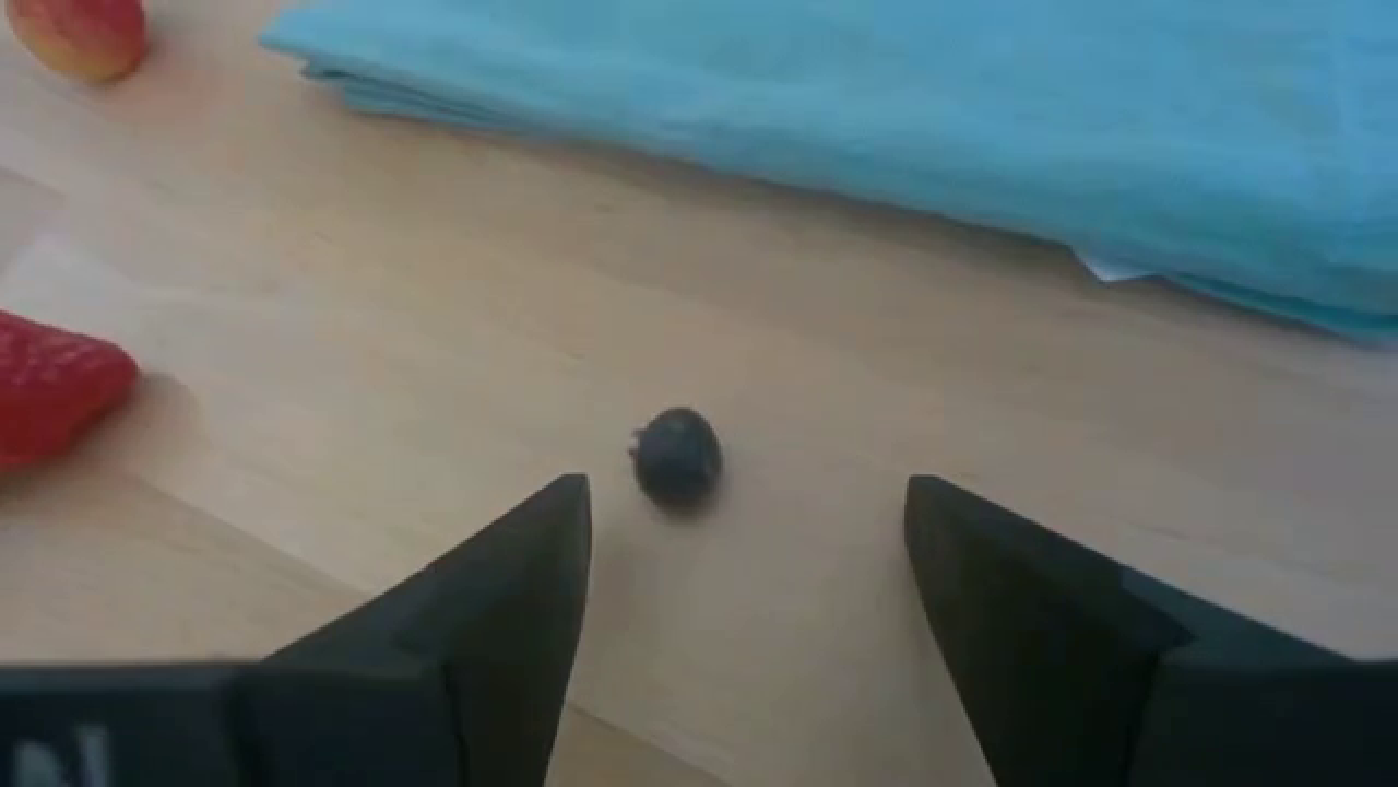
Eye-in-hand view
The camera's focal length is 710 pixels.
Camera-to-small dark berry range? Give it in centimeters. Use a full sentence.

From the lens, the small dark berry is about 11.6cm away.

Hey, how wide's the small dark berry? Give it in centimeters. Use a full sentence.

A grasp on the small dark berry requires a jaw opening of about 1.5cm.

